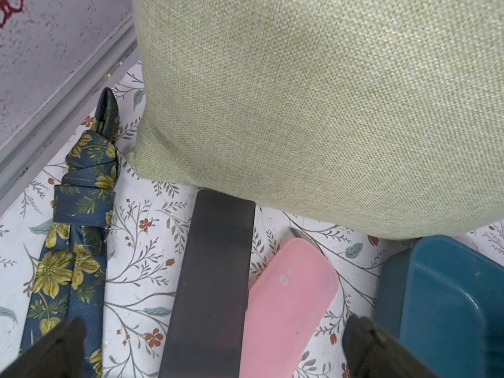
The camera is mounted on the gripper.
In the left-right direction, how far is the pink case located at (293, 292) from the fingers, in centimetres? 7.4 to the right
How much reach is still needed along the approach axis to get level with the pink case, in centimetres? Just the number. 15.5
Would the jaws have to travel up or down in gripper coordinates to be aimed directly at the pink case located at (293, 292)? down
